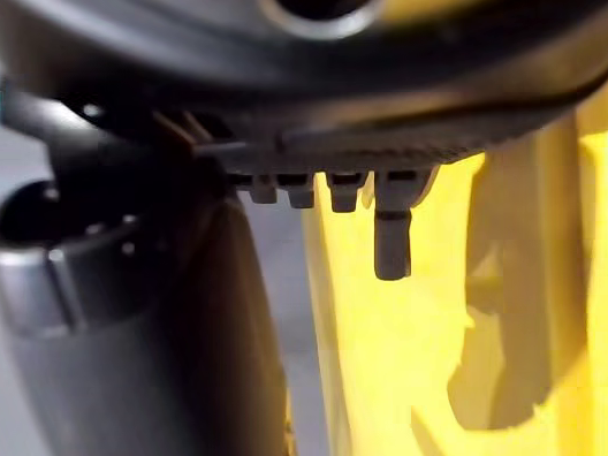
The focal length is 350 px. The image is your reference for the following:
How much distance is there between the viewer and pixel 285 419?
0.273ft

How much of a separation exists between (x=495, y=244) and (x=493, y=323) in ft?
0.11

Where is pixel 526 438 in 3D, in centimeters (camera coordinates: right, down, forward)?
(8.1, 7.7, 12.9)

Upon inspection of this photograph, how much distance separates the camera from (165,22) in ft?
0.16

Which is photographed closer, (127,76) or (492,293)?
(127,76)

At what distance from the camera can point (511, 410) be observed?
0.14 m

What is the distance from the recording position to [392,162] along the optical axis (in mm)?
78

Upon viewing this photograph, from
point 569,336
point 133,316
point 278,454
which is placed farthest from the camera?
point 569,336

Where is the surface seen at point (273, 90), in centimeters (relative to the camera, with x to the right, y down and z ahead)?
(-0.5, -2.1, 5.3)

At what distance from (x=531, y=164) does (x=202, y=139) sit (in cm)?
10.2

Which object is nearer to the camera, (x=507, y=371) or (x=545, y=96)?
(x=545, y=96)

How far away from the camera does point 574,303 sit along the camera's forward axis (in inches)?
4.42

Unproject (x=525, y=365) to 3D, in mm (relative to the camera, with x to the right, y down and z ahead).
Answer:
(81, 50, 130)

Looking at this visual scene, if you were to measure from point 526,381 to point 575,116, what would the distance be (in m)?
0.09

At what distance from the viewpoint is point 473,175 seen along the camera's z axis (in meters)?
0.14

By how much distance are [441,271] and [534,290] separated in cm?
4.3

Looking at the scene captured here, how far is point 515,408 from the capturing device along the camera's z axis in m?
0.14

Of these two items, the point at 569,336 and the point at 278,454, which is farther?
the point at 569,336

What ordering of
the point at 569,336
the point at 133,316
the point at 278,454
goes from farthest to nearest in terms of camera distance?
1. the point at 569,336
2. the point at 278,454
3. the point at 133,316

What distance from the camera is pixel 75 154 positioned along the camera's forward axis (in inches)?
2.21

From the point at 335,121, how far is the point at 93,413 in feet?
0.19

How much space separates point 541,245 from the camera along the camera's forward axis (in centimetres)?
11.4

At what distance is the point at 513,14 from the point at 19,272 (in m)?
0.08
